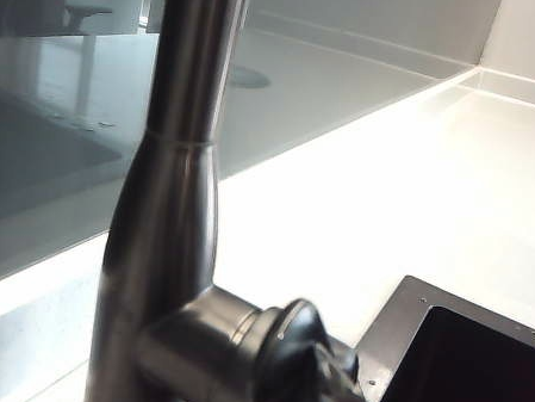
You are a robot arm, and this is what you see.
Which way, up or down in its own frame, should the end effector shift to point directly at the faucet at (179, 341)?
Down.
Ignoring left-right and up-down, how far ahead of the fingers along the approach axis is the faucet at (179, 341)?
6.0 cm.
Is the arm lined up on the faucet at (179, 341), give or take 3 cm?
No.
